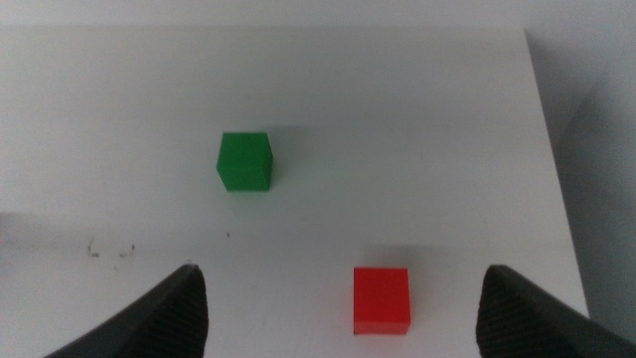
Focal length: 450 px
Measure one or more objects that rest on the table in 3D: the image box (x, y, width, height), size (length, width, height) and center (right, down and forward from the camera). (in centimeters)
red cube: [354, 268, 56, 67], [5.1, 4.8, 4.2], [5.7, 11.6, 41.9] cm
green cube: [217, 132, 56, 59], [5.4, 4.6, 5.4], [-7.6, -1.5, 49.3] cm

